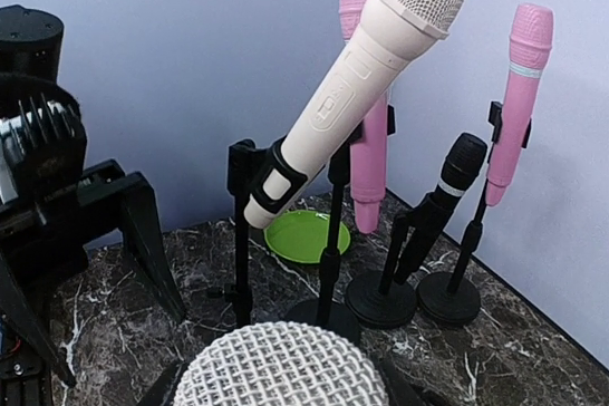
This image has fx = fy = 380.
How far laterally do the gripper fingers have to travel to be aligned with the pink microphone near <531, 32>?
Answer:
23.4 centimeters right to line up with the pink microphone near <531, 32>.
wrist cam: the pink microphone near <531, 32> above or below the jaws' center line, how far
Answer:
9.3 centimeters up.
how far ahead along the gripper direction is the pink microphone near <531, 32>
Answer:
Around 25.3 centimeters to go.
